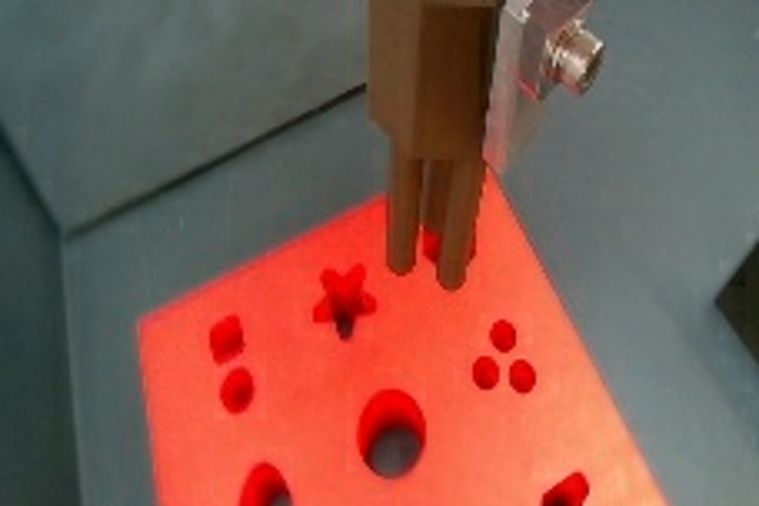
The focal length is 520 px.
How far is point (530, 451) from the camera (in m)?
0.268
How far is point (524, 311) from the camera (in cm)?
30.2
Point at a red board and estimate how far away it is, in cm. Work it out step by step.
Position in the image: (277, 381)
Edges: (155, 446), (608, 393)
Span in pixels = sqrt((608 - 155)**2 + (446 - 393)**2) = 456 px
Real span ~ 24.1 cm
Distance = focal length * real span / span in pixels = 520 * 24.1 / 456 = 27.5 cm
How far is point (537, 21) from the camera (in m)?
0.100
